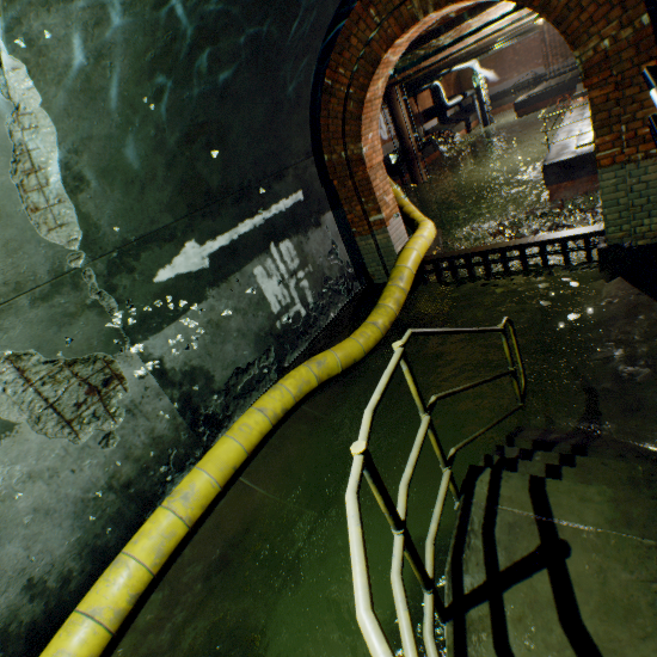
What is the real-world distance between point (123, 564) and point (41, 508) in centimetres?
86

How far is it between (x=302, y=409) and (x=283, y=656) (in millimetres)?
2702

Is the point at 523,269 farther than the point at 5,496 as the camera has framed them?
Yes

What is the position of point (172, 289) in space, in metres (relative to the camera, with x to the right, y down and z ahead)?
(-1.80, -0.46, 4.42)

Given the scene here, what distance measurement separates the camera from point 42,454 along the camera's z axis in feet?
11.0

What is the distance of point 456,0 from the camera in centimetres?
465

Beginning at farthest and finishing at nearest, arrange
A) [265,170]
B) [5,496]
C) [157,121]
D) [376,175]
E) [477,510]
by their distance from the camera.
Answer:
1. [376,175]
2. [265,170]
3. [157,121]
4. [5,496]
5. [477,510]

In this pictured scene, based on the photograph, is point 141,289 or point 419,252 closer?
point 141,289

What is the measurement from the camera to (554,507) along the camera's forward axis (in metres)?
2.29

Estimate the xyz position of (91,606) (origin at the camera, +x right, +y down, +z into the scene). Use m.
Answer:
(-1.96, 2.29, 3.24)

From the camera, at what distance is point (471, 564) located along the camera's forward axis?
221 centimetres

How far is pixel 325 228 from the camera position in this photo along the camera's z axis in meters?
6.68

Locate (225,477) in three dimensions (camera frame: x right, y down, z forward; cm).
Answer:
(-115, 165, 433)

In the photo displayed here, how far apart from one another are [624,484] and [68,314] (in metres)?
4.55

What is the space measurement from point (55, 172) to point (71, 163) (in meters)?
0.15

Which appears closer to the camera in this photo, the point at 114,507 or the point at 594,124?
the point at 114,507

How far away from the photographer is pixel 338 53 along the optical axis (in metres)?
5.53

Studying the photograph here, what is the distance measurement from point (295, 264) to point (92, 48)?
3643 millimetres

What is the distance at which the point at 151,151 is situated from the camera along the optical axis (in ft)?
12.6

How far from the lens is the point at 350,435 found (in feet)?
15.8

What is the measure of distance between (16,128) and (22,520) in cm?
308

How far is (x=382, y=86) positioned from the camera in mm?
6168

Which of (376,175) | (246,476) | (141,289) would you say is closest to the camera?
(141,289)
